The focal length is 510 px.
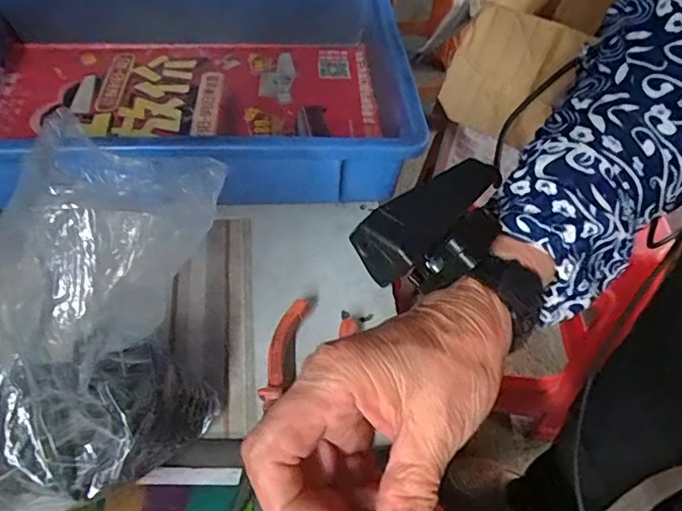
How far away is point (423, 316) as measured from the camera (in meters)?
0.21

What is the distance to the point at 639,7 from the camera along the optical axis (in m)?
0.27

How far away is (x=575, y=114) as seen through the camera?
0.29 m

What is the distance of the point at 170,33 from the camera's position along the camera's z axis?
58.7 cm

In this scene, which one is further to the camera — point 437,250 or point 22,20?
point 22,20

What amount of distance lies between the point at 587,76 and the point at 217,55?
1.410ft

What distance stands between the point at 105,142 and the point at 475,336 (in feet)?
0.98

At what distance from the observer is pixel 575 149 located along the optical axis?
27.1cm

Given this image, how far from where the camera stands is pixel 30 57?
1.870 feet

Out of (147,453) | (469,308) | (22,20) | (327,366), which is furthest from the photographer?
(22,20)

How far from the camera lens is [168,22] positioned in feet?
1.89

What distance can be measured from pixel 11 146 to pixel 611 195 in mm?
397

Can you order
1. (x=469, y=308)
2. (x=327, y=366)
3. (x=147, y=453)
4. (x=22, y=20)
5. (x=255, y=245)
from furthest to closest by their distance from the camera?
(x=22, y=20) > (x=255, y=245) > (x=147, y=453) > (x=469, y=308) > (x=327, y=366)

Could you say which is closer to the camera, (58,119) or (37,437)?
(37,437)

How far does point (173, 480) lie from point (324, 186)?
0.25 metres

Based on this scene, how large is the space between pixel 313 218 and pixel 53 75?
1.118ft

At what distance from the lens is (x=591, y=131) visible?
10.88 inches

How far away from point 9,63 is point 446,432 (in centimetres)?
61.0

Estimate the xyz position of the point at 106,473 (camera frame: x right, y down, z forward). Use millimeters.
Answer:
(-122, 113, 255)

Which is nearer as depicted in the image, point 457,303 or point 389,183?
point 457,303

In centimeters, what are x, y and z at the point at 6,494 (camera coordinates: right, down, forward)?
(-17.5, 12.5, 25.4)

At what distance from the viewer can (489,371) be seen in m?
0.20

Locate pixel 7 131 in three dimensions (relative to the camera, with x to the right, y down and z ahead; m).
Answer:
(-0.330, -0.122, 0.500)
